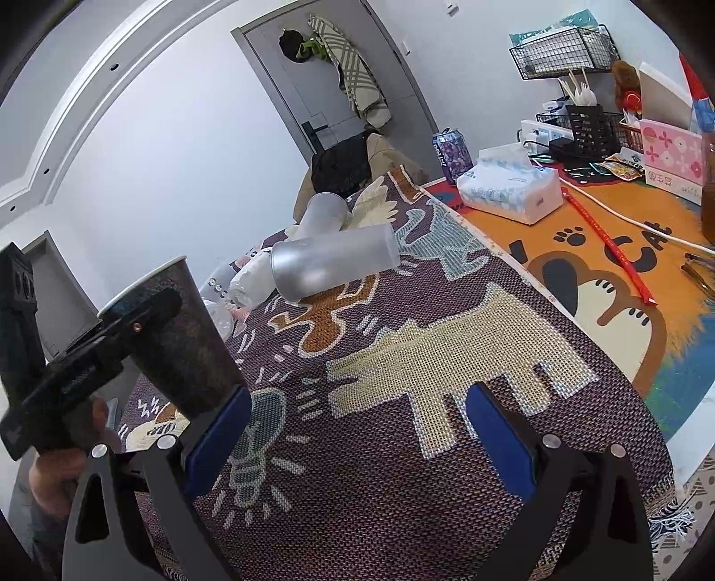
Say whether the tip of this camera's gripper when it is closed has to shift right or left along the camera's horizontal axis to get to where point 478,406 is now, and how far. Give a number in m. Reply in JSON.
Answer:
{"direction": "right", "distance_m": 0.049}

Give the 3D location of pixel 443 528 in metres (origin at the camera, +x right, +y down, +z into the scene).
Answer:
(0.047, 0.120, 0.106)

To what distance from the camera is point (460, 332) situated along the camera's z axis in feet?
0.688

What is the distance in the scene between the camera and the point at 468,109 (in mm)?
1021

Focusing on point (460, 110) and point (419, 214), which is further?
point (460, 110)

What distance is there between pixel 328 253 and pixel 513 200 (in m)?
0.240

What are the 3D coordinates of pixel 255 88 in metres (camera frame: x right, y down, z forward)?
(-0.658, -1.405, 1.266)

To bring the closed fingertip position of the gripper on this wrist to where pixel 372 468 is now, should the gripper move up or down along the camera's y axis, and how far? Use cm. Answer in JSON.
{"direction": "down", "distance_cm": 6.8}

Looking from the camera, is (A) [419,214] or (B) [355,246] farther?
(A) [419,214]

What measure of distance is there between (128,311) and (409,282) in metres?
0.264

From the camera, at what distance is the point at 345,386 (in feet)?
0.727

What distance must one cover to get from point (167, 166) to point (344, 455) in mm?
2173

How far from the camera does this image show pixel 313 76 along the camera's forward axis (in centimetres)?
126.6

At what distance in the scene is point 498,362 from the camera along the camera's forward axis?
6.73 inches

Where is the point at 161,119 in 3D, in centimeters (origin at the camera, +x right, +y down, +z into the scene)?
(-140.6, -133.5, 123.5)

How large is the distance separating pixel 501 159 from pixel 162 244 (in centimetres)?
229.9

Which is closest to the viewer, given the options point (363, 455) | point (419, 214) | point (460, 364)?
point (363, 455)

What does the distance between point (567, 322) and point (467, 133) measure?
1479 millimetres

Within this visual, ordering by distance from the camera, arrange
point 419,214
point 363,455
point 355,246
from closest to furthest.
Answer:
1. point 363,455
2. point 355,246
3. point 419,214

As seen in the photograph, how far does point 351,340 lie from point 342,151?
93.1 cm

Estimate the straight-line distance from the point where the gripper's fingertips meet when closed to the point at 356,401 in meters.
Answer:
0.083

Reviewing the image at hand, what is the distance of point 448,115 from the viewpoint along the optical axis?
1256 mm

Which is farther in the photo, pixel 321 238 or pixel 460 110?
pixel 460 110

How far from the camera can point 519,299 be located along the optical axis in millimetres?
196

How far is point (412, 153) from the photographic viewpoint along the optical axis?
160.4 centimetres

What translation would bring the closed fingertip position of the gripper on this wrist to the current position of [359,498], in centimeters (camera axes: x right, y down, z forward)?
(0.0, 8.4, 1.3)

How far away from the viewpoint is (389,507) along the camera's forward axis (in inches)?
5.13
